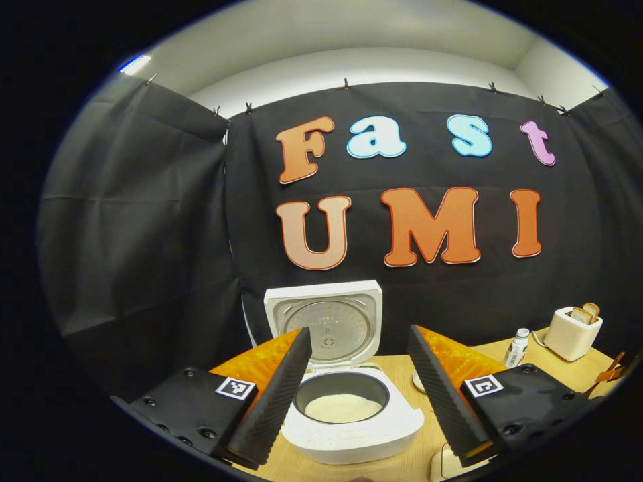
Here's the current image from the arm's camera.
Q: For this image, determine the depth of the point at [388, 245].
A: 75.0 centimeters
Q: Along the viewing direction, how far away is the point at [337, 157]?
A: 82.3 centimeters
Q: Could you estimate how far the point at [416, 126] is from the camera?
A: 68.2 centimeters
